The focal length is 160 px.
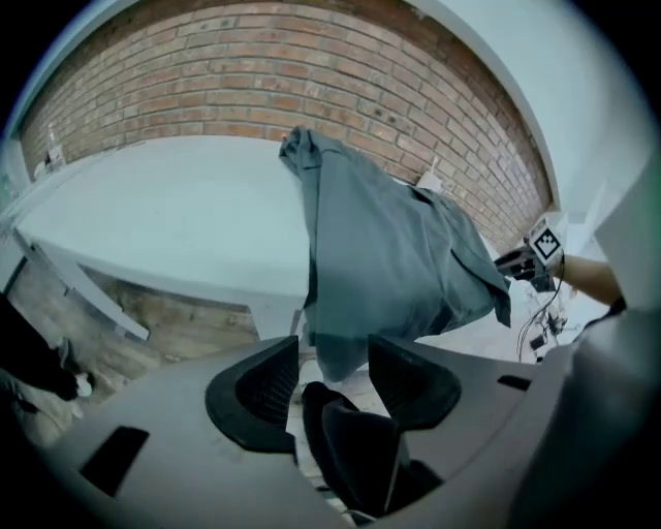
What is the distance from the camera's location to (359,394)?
68.6 centimetres

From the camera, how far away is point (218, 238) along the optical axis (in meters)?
0.10

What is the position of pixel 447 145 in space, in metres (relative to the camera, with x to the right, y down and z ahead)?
(0.501, -0.520, 0.492)

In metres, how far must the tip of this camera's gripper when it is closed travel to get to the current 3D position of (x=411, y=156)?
0.74

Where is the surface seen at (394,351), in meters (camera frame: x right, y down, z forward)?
(0.030, 0.044, 0.067)

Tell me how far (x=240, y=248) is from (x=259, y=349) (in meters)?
0.08

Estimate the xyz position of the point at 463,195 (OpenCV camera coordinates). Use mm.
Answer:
(721, -375, 677)

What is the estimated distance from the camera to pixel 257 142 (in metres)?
0.42

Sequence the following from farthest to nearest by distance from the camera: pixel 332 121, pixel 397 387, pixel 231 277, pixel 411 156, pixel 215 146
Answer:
1. pixel 411 156
2. pixel 332 121
3. pixel 215 146
4. pixel 231 277
5. pixel 397 387

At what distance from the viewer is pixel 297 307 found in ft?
0.36

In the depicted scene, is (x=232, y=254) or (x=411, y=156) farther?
(x=411, y=156)

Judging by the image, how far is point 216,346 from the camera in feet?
2.05

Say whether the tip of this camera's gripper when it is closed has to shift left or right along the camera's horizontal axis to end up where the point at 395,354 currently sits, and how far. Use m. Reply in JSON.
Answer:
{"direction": "right", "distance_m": 0.022}

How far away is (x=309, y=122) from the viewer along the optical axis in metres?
0.43

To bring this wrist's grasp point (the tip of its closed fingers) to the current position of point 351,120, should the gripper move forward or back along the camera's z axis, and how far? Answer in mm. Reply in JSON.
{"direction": "forward", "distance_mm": 327}

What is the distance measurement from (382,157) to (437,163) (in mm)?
275

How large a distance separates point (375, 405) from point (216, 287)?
1.02m

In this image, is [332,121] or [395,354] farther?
[332,121]

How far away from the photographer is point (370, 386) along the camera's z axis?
0.72 metres

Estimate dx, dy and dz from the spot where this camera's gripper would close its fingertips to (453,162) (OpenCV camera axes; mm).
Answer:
(560, -529, 439)

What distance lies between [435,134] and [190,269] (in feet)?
2.75

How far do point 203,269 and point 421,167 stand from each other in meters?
0.81

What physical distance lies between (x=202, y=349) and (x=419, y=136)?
1.40 metres

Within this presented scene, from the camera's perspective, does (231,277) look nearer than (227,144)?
Yes

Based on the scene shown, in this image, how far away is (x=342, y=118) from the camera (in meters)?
0.43

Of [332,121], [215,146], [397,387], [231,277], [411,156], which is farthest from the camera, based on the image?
[411,156]

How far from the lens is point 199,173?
18.3cm
